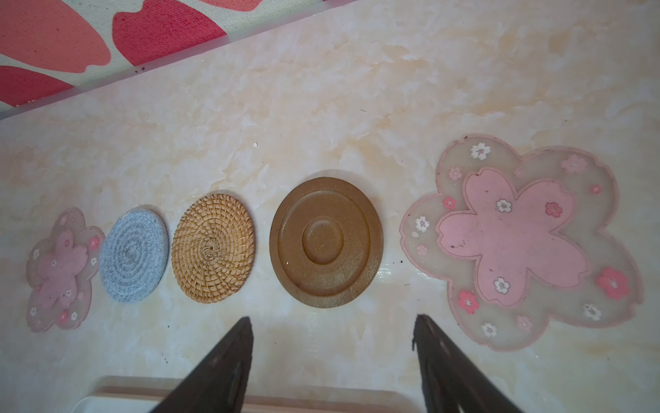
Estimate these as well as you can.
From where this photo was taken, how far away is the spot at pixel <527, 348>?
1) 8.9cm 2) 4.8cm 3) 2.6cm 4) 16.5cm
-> 4
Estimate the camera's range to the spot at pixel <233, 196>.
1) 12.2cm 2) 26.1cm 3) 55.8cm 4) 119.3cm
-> 2
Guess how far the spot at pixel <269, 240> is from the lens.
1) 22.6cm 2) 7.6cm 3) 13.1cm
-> 1
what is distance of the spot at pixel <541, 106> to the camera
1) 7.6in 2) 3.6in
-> 1
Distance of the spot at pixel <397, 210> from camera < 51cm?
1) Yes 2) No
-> 1
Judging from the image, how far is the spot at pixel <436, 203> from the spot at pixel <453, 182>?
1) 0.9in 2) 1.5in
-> 1
